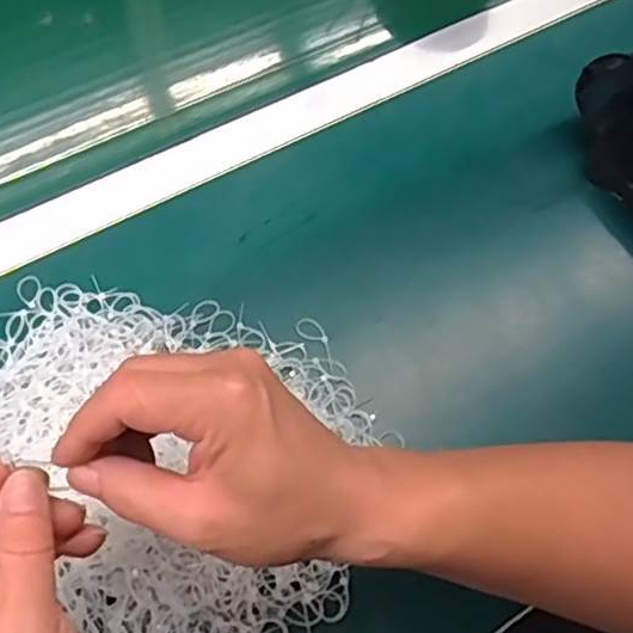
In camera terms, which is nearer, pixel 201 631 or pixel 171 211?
pixel 201 631

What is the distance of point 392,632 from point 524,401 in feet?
0.546

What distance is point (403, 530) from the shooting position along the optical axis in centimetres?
30.2

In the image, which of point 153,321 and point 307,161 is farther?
point 307,161

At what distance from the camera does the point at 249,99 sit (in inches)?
22.53

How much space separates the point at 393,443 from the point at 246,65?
0.319 meters

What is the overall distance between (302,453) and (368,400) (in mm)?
183

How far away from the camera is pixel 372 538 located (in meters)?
0.299

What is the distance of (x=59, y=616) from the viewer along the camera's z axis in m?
0.273

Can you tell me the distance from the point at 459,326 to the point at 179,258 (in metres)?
0.199

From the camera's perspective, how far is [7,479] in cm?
28.8

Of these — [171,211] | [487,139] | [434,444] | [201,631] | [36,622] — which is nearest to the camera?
[36,622]

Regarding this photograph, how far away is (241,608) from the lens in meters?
0.395

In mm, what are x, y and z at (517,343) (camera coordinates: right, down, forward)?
(135, 17, 491)

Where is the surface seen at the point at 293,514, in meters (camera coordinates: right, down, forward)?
(-0.010, 0.076, 0.284)

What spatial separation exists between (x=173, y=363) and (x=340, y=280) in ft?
0.746

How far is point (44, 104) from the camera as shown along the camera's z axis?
1.804 ft

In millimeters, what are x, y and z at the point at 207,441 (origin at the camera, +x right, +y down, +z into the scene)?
(-43, 48, 277)

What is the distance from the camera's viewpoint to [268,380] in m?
0.292

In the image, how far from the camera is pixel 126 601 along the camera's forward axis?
38.8 cm

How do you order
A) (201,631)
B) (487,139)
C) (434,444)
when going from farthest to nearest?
(487,139)
(434,444)
(201,631)

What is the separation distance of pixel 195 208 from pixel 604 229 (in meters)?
0.305

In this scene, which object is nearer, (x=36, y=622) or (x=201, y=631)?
(x=36, y=622)
